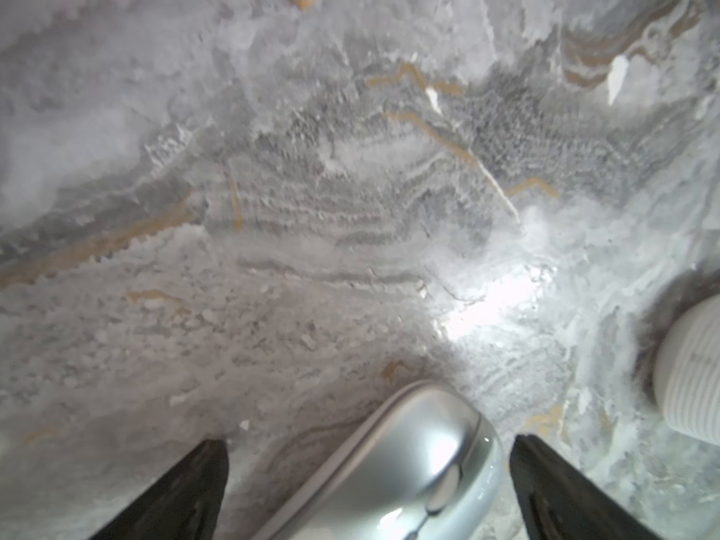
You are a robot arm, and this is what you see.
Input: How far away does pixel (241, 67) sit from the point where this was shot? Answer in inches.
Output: The depth is 3.1 in.
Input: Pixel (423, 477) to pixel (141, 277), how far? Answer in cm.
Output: Close to 9.7 cm.
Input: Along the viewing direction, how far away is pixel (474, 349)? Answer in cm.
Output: Estimated at 10.8 cm.
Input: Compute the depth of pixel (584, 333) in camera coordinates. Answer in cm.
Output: Roughly 11.5 cm from the viewpoint.
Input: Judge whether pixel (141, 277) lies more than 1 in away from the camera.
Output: Yes.
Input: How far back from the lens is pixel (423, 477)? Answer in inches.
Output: The camera is 3.6 in from pixel (423, 477).
